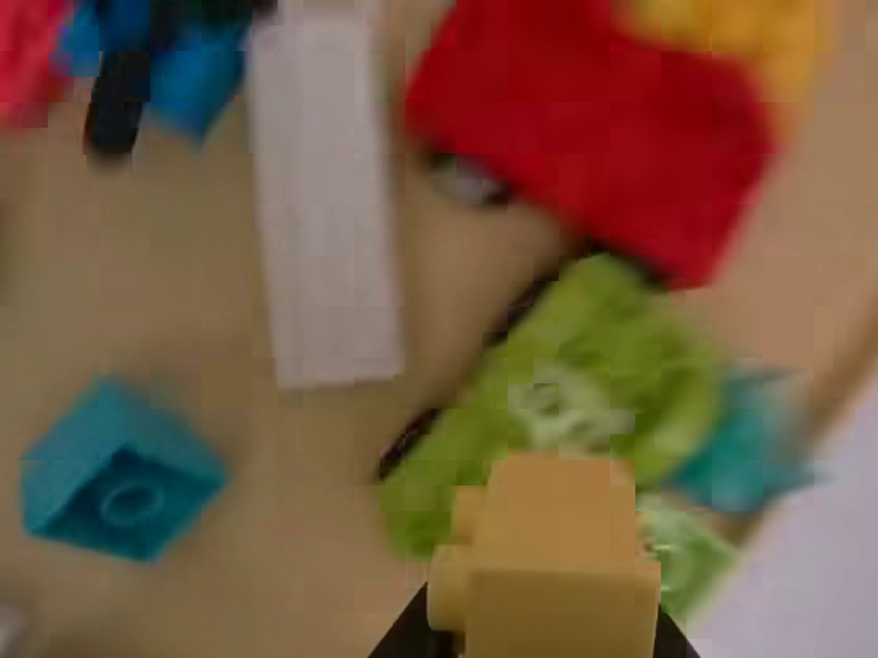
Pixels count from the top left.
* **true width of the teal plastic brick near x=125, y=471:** 5cm.
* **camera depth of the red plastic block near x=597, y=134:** 16cm.
